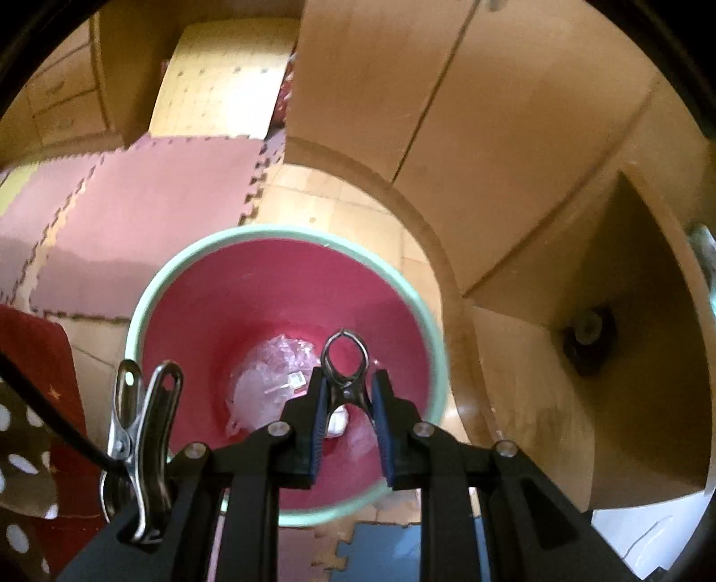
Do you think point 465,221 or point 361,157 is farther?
point 361,157

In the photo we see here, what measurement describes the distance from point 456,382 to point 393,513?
0.25 metres

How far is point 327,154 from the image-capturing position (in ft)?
1.87

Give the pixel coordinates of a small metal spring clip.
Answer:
(345,358)

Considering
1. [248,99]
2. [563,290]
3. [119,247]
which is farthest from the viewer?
[248,99]

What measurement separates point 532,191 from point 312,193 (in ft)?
1.55

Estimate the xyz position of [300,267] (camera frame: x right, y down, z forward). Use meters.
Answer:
(-0.045, -0.037, 0.268)

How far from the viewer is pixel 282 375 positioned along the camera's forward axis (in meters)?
0.39

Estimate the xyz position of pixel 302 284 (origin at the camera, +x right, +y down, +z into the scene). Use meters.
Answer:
(-0.047, -0.022, 0.292)

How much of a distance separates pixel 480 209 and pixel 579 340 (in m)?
0.30

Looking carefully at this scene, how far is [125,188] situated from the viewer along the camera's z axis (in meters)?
0.48

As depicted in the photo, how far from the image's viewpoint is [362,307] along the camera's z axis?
0.27 metres

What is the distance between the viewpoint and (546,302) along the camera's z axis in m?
0.35

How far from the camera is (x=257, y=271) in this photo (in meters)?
0.26

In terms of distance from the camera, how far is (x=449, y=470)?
62 mm

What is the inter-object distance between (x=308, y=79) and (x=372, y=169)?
0.775ft

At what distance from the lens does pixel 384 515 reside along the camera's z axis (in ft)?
1.12

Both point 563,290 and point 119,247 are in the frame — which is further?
point 119,247
